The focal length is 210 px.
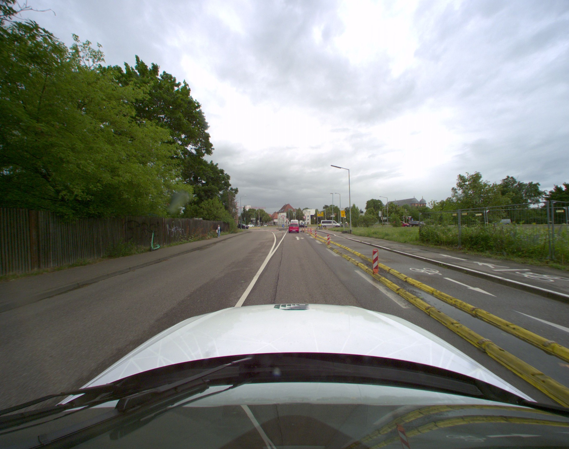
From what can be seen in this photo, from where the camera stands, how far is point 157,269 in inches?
301

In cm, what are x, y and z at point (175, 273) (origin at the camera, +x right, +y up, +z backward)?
(-370, -162, -695)

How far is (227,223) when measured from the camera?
1428 inches

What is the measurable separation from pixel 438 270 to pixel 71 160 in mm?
11543

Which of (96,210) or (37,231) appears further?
(96,210)

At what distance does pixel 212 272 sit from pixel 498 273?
8.33 metres

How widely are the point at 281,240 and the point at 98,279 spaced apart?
13.6m

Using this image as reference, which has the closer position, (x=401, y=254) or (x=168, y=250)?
(x=401, y=254)

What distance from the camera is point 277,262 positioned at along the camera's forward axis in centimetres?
834

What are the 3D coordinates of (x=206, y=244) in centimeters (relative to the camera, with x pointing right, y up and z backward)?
(-636, -166, -1661)

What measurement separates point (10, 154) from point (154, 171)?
4.13 m

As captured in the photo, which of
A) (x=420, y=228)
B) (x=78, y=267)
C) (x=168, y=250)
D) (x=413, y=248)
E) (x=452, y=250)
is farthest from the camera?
(x=420, y=228)

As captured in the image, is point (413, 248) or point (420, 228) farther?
point (420, 228)

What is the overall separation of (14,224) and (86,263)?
2402mm

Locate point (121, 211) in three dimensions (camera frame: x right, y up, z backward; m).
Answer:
(-8.52, 0.58, -10.85)

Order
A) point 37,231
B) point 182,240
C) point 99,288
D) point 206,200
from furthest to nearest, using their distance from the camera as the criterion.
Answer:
point 206,200
point 182,240
point 37,231
point 99,288

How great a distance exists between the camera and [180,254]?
12.0 metres

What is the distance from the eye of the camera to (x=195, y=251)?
13.3 meters

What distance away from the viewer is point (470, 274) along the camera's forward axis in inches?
245

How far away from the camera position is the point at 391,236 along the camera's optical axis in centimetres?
1760

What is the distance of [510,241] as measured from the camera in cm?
815

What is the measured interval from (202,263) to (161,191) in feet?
12.1

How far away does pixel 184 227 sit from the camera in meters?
18.4
